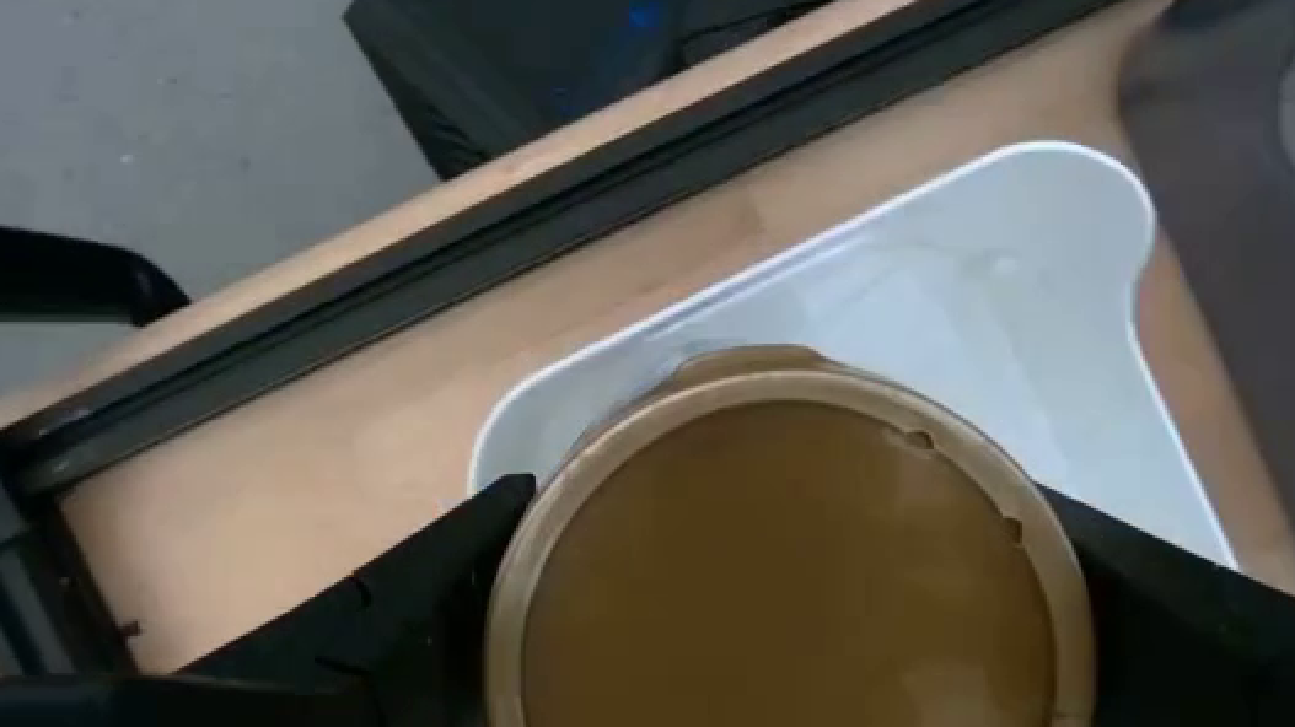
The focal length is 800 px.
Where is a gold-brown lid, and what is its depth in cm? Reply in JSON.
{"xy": [792, 602], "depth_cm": 7.8}
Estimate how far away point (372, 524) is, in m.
0.229
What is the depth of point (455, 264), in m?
0.212
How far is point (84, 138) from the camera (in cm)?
104.5
